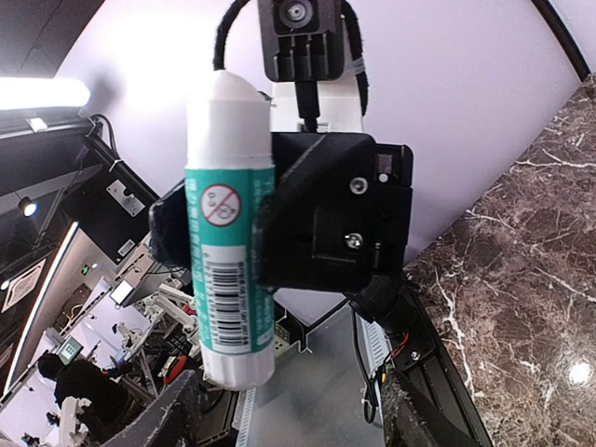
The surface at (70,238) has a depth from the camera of 440.7 cm.
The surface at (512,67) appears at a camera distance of 54.5 cm.
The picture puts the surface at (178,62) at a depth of 58.2 cm.
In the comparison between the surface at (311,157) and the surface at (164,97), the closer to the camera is the surface at (311,157).
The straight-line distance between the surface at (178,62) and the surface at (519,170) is 74.3 cm.
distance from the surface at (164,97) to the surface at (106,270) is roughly 442.2 cm
